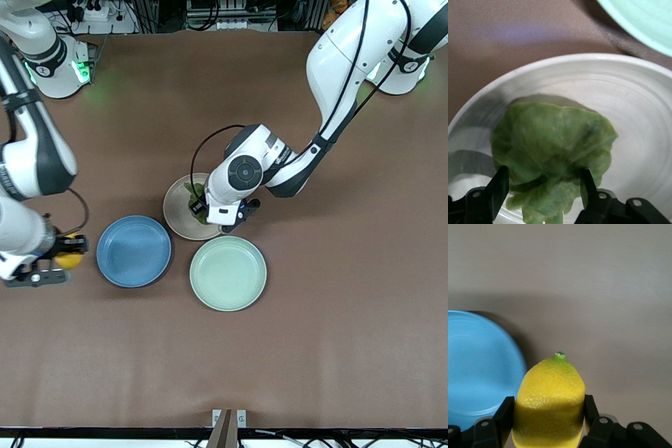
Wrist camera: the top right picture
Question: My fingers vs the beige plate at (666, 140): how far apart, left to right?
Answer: 9.6 cm right

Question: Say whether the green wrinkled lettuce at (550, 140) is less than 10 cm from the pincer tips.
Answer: yes

